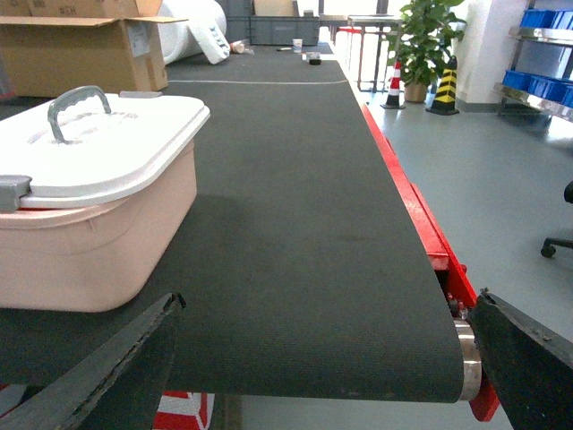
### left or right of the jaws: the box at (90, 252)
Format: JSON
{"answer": "left"}

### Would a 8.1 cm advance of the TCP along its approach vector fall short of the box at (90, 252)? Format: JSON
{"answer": true}

